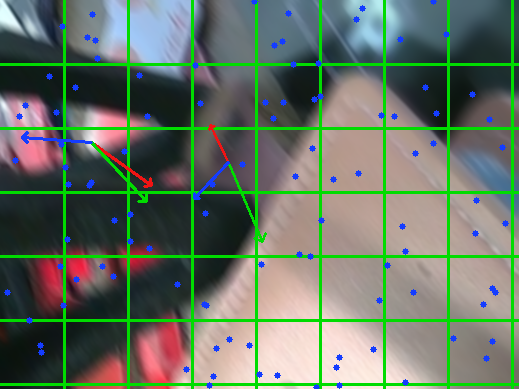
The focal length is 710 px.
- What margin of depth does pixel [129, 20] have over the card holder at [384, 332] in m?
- The gap is 0.114m.
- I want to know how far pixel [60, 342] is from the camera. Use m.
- 0.134m or so.
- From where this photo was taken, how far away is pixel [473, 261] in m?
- It's roughly 0.089m from the lens.
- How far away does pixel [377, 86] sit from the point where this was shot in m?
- 0.102m from the camera.
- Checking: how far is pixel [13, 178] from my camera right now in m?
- 0.116m or so.
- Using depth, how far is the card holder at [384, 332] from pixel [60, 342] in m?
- Looks like 0.066m.
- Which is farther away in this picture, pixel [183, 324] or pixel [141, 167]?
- That would be pixel [183, 324].
